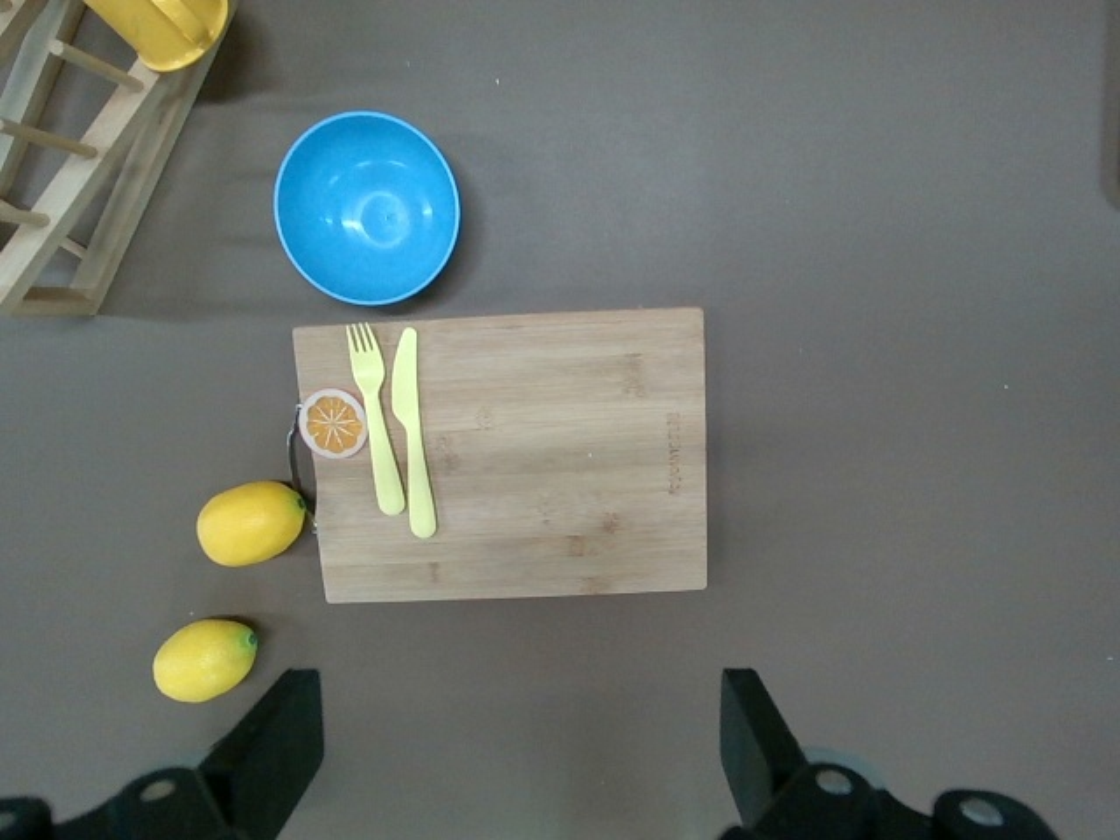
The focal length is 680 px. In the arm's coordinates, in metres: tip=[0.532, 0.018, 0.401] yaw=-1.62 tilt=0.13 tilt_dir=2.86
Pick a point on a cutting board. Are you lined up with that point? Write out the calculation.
Cutting board: at (566, 419)
Spot straight below the gripper: (567, 399)
Offset right in the image ≈ -0.001 m
Offset up in the image ≈ -0.015 m
Image right, in the arm's axes = (cos(yaw), sin(yaw)) = (cos(-1.62), sin(-1.62)) = (-0.049, -0.999)
Image up, in the arm's axes = (-sin(yaw), cos(yaw)) = (0.999, -0.049)
Move = offset right × image right + offset up × image up = -0.001 × (-0.049, -0.999) + (-0.015) × (0.999, -0.049) = (-0.015, 0.002) m
New position = tip + move = (0.532, 0.018) + (-0.015, 0.002) = (0.517, 0.020) m
Length of the move = √((-0.015)² + 0.002²) = 0.015 m
Lined up (within 0.02 m)? 0.015 < 0.02, so yes
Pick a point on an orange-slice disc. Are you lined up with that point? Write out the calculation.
Orange-slice disc: at (333, 419)
Spot straight below the gripper: (567, 399)
Offset right in the image ≈ -0.192 m
Offset up in the image ≈ -0.012 m
Image right, in the arm's axes = (cos(yaw), sin(yaw)) = (cos(-1.62), sin(-1.62)) = (-0.049, -0.999)
Image up, in the arm's axes = (-sin(yaw), cos(yaw)) = (0.999, -0.049)
Move = offset right × image right + offset up × image up = -0.192 × (-0.049, -0.999) + (-0.012) × (0.999, -0.049) = (-0.003, 0.192) m
New position = tip + move = (0.532, 0.018) + (-0.003, 0.192) = (0.529, 0.210) m
Length of the move = √((-0.003)² + 0.192²) = 0.192 m
Lined up (within 0.02 m)? 0.192 ≥ 0.02, so no
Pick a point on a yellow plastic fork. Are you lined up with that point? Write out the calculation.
Yellow plastic fork: at (368, 363)
Spot straight below the gripper: (567, 399)
Offset right in the image ≈ -0.159 m
Offset up in the image ≈ 0.033 m
Image right, in the arm's axes = (cos(yaw), sin(yaw)) = (cos(-1.62), sin(-1.62)) = (-0.049, -0.999)
Image up, in the arm's axes = (-sin(yaw), cos(yaw)) = (0.999, -0.049)
Move = offset right × image right + offset up × image up = -0.159 × (-0.049, -0.999) + 0.033 × (0.999, -0.049) = (0.041, 0.157) m
New position = tip + move = (0.532, 0.018) + (0.041, 0.157) = (0.573, 0.175) m
Length of the move = √(0.041² + 0.157²) = 0.162 m
Lined up (within 0.02 m)? 0.162 ≥ 0.02, so no
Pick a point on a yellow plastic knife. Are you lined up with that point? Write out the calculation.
Yellow plastic knife: at (406, 385)
Spot straight below the gripper: (567, 399)
Offset right in the image ≈ -0.129 m
Offset up in the image ≈ 0.015 m
Image right, in the arm's axes = (cos(yaw), sin(yaw)) = (cos(-1.62), sin(-1.62)) = (-0.049, -0.999)
Image up, in the arm's axes = (-sin(yaw), cos(yaw)) = (0.999, -0.049)
Move = offset right × image right + offset up × image up = -0.129 × (-0.049, -0.999) + 0.015 × (0.999, -0.049) = (0.021, 0.128) m
New position = tip + move = (0.532, 0.018) + (0.021, 0.128) = (0.553, 0.146) m
Length of the move = √(0.021² + 0.128²) = 0.130 m
Lined up (within 0.02 m)? 0.130 ≥ 0.02, so no
